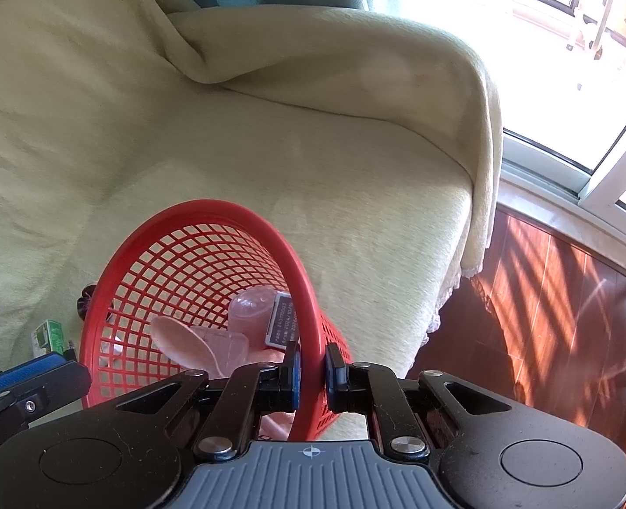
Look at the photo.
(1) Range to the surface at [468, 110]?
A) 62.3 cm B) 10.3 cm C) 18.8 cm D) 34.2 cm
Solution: D) 34.2 cm
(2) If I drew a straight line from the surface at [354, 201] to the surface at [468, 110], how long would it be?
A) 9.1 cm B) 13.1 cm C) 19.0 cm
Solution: C) 19.0 cm
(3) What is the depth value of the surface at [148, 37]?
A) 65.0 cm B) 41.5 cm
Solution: B) 41.5 cm
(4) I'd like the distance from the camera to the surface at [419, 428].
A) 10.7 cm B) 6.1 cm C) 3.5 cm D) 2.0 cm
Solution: B) 6.1 cm
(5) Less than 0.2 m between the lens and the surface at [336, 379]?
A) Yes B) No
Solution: A) Yes
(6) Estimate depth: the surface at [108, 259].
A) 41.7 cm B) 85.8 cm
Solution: A) 41.7 cm
